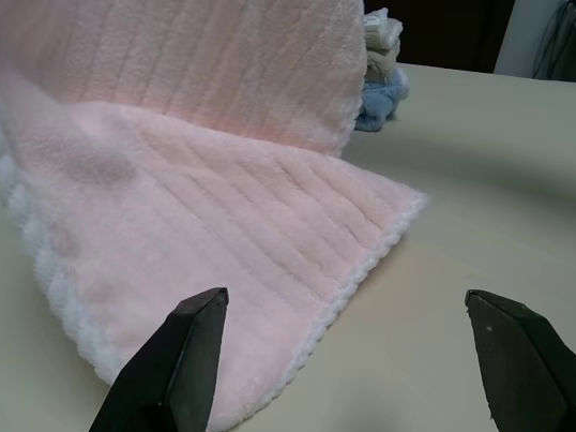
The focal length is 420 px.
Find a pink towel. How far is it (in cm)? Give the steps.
Location: (163, 138)
Opposite edges: (13, 217), (413, 217)
Apparent span = 413 - 13 = 400 px
True span ≈ 20.0 cm
Distance from the camera = focal length × true span / apparent span = 420 × 20.0 / 400 = 21.0 cm
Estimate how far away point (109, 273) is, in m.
0.173
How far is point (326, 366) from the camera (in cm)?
19.7
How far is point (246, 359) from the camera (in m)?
0.192
